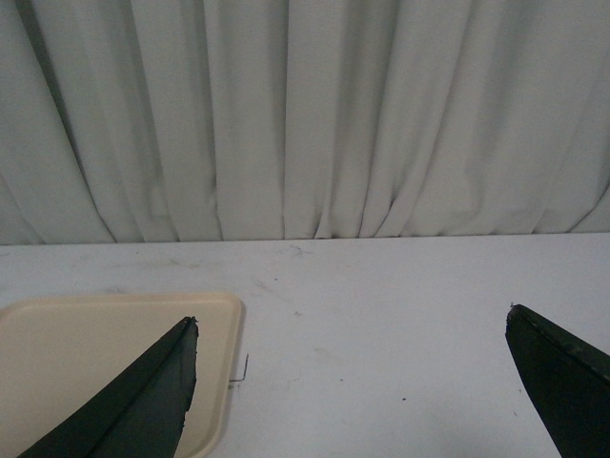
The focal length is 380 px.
The camera is separated from point (374, 383) by 38.4 cm.
Of point (178, 395) and point (32, 78), the lower depth value goes to point (178, 395).
The camera's distance to point (223, 59) comes out to 43.9 cm.
Along the depth axis, point (292, 141) lies beyond point (562, 366) by 42.3 cm.
The distance of point (32, 78) from point (562, 366) is about 55.8 cm.
Measured point to point, point (476, 284) and point (223, 59) are 44.0 cm apart.
